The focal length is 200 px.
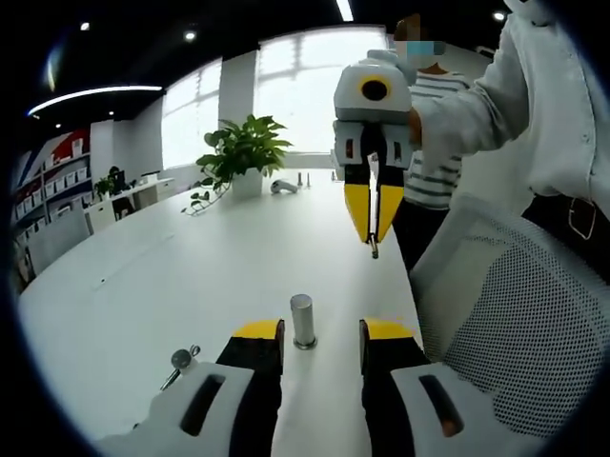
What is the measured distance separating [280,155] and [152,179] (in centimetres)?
324.4

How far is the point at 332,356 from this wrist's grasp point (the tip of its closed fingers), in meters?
0.09

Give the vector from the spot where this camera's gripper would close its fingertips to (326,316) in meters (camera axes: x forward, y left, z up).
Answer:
(0.117, -0.006, -0.046)

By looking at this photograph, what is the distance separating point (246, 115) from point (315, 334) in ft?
9.48

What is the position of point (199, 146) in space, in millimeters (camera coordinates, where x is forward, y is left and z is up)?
(2722, 2001, 1441)

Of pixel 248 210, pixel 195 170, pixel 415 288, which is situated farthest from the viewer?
pixel 195 170

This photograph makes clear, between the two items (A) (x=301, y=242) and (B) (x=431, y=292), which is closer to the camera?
(B) (x=431, y=292)

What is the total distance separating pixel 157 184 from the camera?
2.28 m

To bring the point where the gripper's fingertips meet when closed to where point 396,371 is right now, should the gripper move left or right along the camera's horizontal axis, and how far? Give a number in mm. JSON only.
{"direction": "right", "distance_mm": 26}

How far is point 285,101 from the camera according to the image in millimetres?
2186

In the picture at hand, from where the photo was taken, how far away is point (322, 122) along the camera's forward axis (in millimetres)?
2204

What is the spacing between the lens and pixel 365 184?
16.2 cm

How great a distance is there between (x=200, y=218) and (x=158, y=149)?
160.67 inches

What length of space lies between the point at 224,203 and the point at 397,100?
763 millimetres

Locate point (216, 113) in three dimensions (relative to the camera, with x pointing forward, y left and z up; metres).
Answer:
(2.460, 1.601, 1.855)

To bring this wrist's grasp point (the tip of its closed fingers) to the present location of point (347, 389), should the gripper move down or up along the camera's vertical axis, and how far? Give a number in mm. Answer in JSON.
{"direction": "down", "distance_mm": 85}

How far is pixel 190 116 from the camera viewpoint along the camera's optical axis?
256.9cm

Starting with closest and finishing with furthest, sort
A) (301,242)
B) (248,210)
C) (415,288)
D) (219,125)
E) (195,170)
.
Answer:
(415,288) < (301,242) < (248,210) < (219,125) < (195,170)

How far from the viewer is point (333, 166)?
7.659 feet

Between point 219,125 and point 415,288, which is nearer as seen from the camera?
point 415,288

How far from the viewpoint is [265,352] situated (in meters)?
0.07

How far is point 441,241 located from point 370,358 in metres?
0.26

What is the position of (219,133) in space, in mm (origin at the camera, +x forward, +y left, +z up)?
(687, 410, 406)

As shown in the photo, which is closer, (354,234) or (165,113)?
(354,234)

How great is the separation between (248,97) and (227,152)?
2231mm

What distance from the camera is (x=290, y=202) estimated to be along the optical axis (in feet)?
2.43

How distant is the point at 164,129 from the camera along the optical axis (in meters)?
2.76
